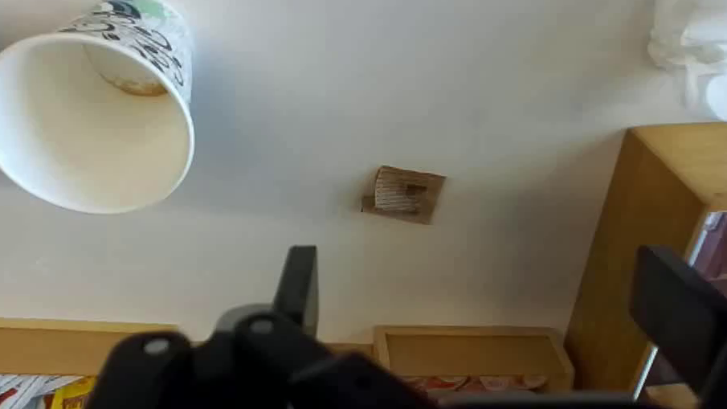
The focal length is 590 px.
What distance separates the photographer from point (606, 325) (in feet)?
1.53

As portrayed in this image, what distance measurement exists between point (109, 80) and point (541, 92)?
27.5cm

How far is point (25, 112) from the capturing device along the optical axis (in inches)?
10.88

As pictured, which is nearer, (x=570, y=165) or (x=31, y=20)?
(x=31, y=20)

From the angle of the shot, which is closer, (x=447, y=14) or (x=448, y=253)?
(x=447, y=14)

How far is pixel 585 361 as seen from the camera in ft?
1.65

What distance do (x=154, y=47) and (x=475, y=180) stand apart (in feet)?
0.81

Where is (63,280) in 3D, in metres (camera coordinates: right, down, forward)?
(-0.232, 0.059, 0.459)

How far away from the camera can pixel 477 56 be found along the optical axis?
0.38 metres

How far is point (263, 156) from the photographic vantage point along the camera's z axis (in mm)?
409

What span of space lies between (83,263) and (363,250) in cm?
21.3

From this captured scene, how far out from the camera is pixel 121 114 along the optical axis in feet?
1.11

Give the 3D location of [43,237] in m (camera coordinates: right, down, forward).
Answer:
(-0.234, 0.024, 0.434)

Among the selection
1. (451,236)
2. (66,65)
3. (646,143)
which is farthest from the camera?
(451,236)

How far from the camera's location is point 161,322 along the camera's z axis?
492 millimetres

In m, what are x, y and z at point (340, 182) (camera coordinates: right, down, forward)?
(-0.017, -0.016, 0.426)

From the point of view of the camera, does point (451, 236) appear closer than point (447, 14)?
No

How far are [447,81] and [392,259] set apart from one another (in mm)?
156

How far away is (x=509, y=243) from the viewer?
1.549ft

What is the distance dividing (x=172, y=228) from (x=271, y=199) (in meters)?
0.08

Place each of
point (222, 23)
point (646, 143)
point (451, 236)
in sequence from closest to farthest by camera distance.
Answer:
point (222, 23) < point (646, 143) < point (451, 236)

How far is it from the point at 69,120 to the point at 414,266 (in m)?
0.28

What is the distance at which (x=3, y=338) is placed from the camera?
0.47 metres
